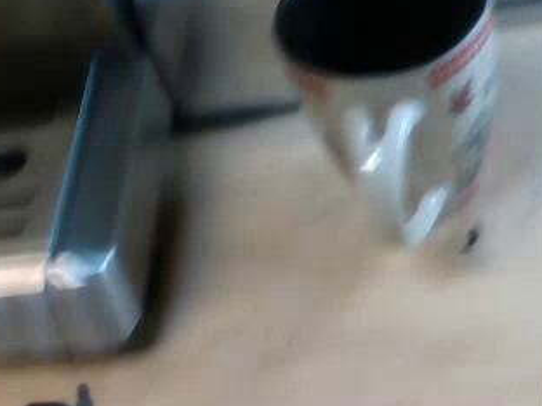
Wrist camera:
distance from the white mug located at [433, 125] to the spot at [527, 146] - 0.095 m
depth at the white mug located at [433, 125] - 0.395 m
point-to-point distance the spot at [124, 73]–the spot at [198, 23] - 0.041 m
